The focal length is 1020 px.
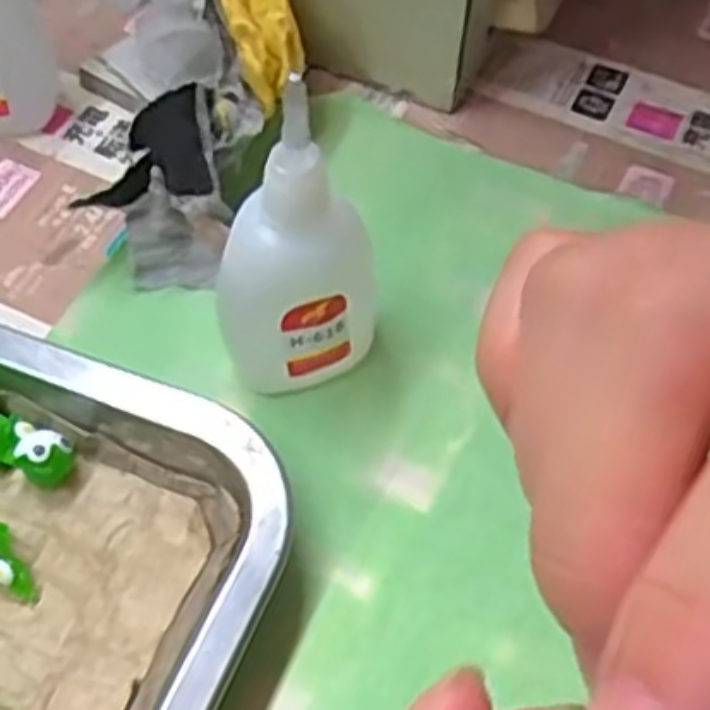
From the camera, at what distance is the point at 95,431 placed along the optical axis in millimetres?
278

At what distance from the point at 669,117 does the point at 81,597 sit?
0.837ft

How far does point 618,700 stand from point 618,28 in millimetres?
335

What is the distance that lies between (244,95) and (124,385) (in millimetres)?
111

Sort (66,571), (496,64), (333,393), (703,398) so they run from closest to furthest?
(703,398), (66,571), (333,393), (496,64)

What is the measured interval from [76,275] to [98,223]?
0.021m

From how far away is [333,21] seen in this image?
0.364 m

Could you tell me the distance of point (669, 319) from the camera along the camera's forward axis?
109 mm

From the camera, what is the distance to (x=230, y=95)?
32.9cm

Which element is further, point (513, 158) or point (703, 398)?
point (513, 158)

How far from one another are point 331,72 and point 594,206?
0.357 ft

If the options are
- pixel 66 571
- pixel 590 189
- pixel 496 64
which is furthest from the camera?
pixel 496 64

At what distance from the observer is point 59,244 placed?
0.331 metres

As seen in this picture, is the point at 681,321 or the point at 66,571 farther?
the point at 66,571

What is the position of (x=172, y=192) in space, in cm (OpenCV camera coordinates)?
(-5.4, -4.7, 30.5)

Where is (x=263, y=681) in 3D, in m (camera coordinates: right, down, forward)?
(-0.023, 0.082, 0.247)

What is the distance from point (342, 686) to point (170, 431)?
3.18 inches

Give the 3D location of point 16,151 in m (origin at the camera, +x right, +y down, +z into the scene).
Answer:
(-0.116, -0.068, 0.353)

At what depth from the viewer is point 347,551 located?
0.885 ft

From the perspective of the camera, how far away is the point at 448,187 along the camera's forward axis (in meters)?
0.348

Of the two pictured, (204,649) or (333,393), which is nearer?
(204,649)

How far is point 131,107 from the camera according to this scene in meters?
0.363

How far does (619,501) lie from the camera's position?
0.110 m
